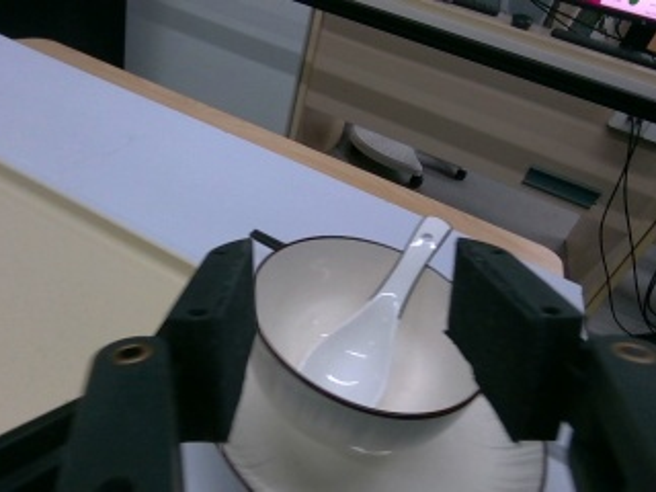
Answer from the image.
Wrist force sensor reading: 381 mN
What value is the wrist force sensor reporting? The wrist force sensor is reporting 381 mN.
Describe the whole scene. A robot's dark gripper is positioned around white, dark-rimmed crockery on a pale tabletop. Behind it is an office-like area with another desk, some loose black cables and part of a lit screen.
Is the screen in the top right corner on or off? It's on.
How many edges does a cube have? Twelve edges
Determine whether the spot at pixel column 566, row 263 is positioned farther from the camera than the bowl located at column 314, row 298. yep
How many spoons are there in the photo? There is one spoon.
